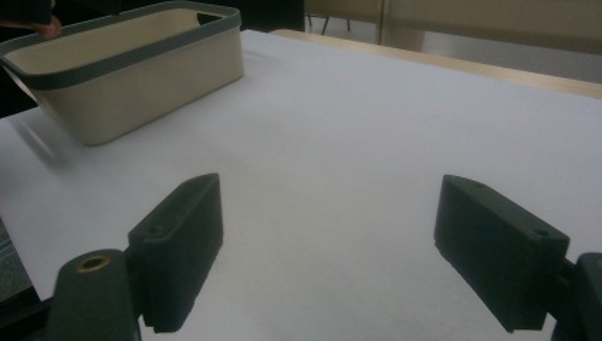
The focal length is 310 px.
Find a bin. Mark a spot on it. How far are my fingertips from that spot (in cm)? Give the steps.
Where the fingertips would meet: pixel (324, 188), depth ≈ 11.2 cm
Bin: pixel (134, 70), depth ≈ 34.5 cm
Forward = object depth − fingertip depth = 34.5 − 11.2 = 23.3 cm
Right of the fingertips ≈ -19.6 cm
Down from the fingertips ≈ -11.9 cm
Straight-line distance = √(forward² + right² + down²) = √(23.3² + (-19.6)² + (-11.9)²) = 32.7 cm
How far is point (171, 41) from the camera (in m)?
0.360
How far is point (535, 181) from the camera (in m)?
0.261
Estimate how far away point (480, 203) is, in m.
0.075
